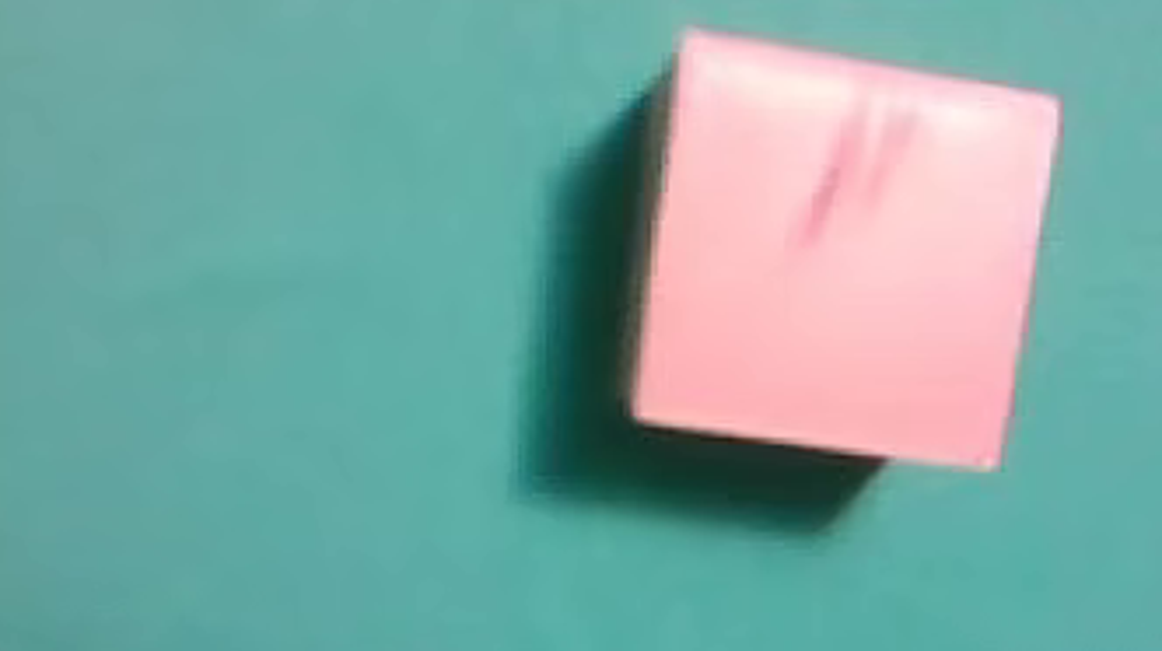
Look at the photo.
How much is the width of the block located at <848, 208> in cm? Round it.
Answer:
3 cm.
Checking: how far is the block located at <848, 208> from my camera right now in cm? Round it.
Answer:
13 cm.
